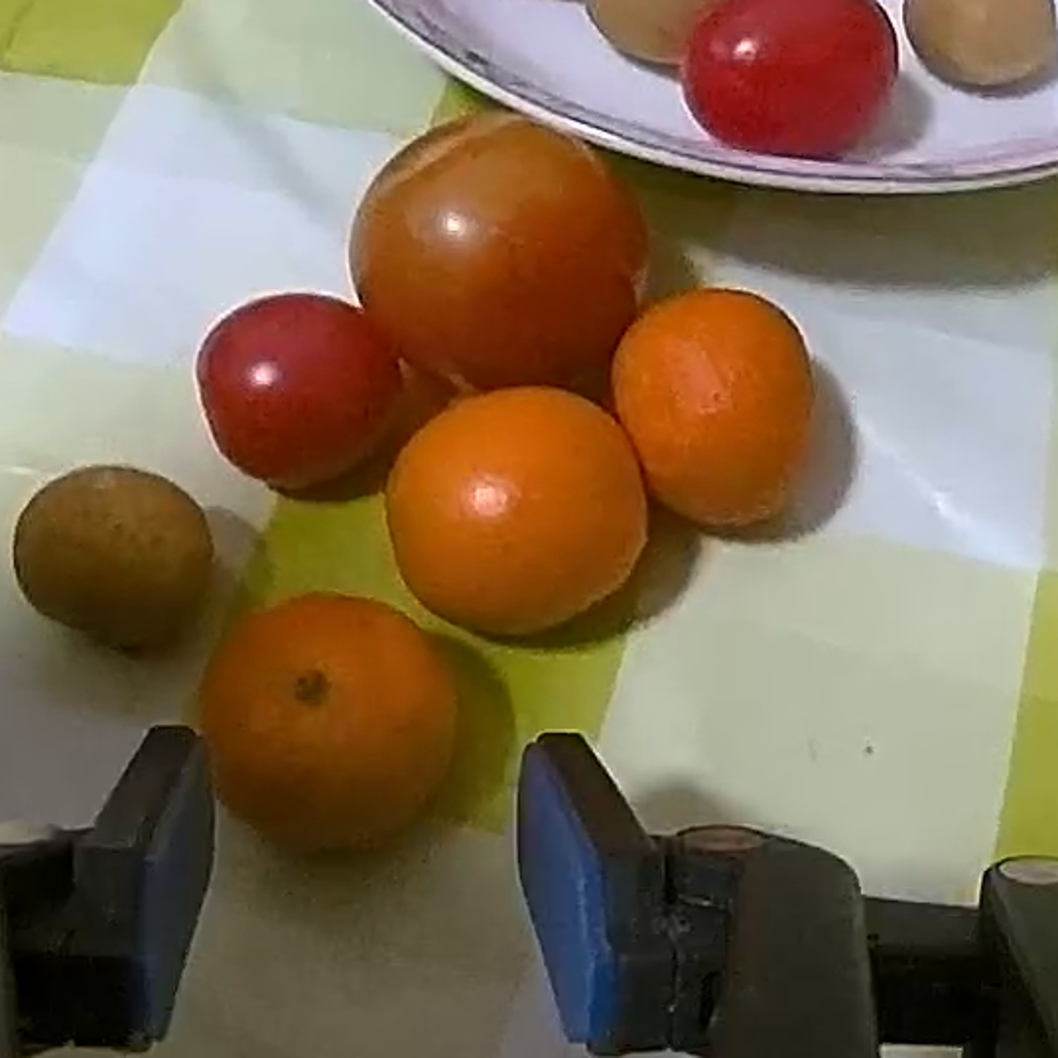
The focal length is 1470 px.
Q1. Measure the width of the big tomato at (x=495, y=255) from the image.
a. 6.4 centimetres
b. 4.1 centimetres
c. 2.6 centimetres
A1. b

